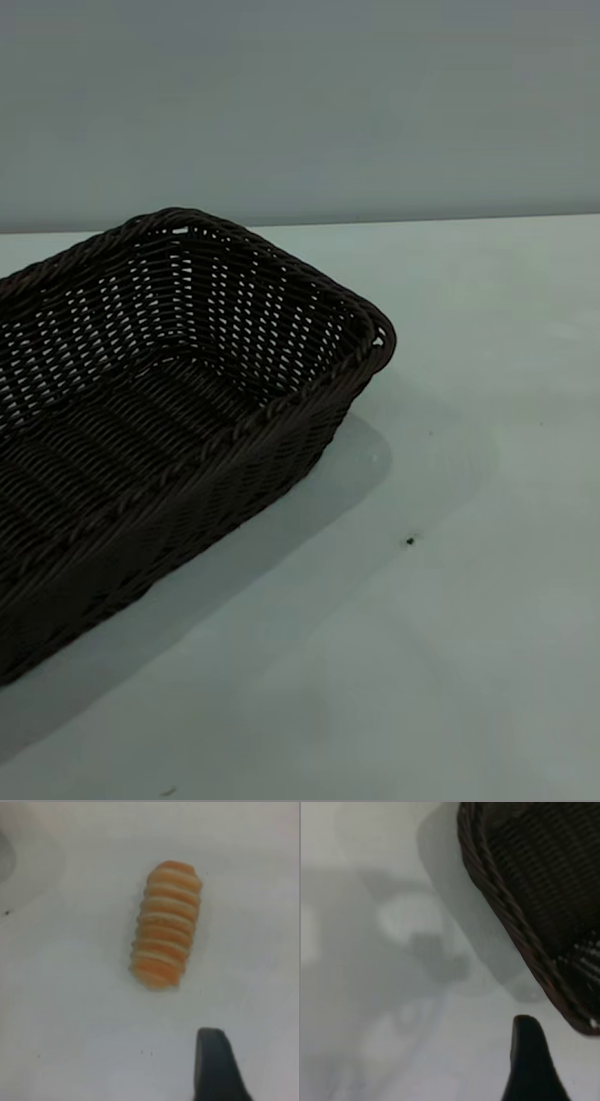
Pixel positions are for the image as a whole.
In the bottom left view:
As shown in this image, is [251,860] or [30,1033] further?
[251,860]

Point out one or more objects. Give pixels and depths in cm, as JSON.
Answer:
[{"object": "bread", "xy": [168, 923], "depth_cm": 42.7}]

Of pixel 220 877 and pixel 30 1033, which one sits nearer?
pixel 30 1033

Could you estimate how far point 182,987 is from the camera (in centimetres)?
44.7

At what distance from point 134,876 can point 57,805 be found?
0.152m

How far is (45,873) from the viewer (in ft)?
1.652

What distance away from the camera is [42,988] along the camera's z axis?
44.7 centimetres

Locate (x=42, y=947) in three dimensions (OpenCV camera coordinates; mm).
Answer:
(-123, -5, 466)

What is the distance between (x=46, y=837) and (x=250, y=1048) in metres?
0.353

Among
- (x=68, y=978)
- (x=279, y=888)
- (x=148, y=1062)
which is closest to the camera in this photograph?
(x=148, y=1062)

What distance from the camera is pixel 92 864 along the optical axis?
50.7 cm

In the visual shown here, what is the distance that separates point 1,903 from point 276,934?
0.324 m

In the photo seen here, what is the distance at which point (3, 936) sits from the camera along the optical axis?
0.472m

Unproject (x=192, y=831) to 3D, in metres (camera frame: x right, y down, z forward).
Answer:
(0.054, -0.151, 0.523)

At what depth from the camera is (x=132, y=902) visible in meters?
0.486

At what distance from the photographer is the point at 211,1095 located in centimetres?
8.9

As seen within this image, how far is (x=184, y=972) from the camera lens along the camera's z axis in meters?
0.446

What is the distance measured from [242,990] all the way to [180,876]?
0.456 feet
